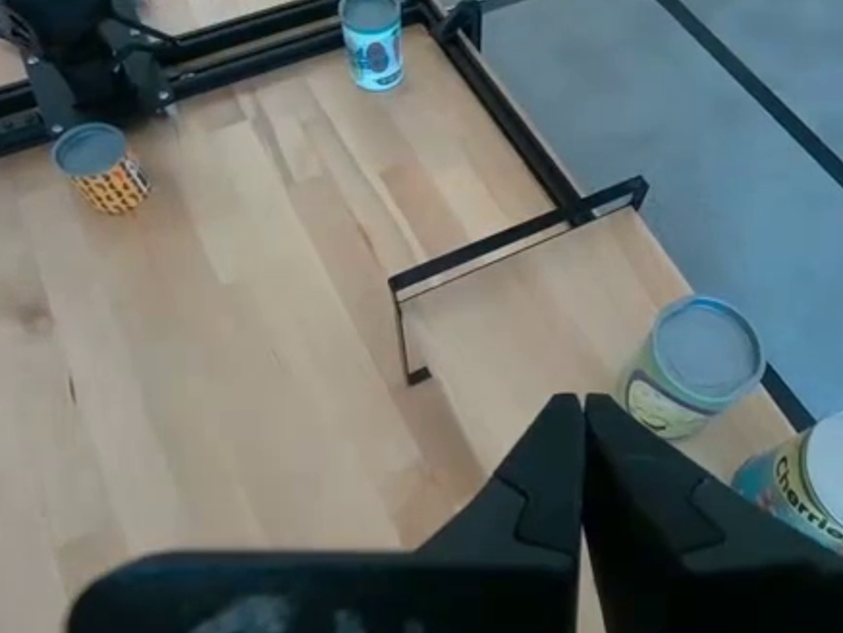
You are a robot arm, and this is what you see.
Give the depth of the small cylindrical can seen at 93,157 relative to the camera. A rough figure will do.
59 centimetres
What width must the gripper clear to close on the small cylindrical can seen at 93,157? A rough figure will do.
6 centimetres
